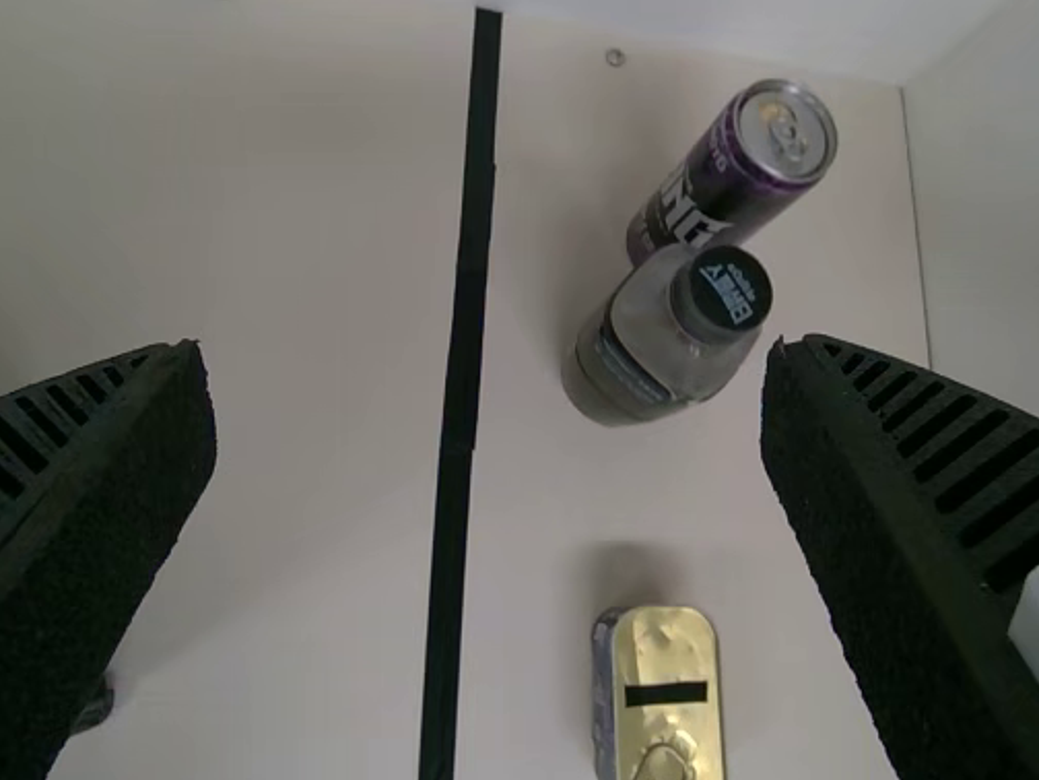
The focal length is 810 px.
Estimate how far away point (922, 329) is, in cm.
54.7
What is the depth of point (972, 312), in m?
0.51
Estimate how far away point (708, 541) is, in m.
0.47
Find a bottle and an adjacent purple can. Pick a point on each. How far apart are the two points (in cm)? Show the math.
Bottle: pixel (671, 339), depth ≈ 35.2 cm
Adjacent purple can: pixel (772, 145), depth ≈ 37.8 cm
Offset across the image ≈ 10.3 cm
Depth offset = 37.8 - 35.2 = 2.6 cm
Total distance = √(offset across the image² + depth offset²) = √(10.3² + 2.6²) = 10.6 cm
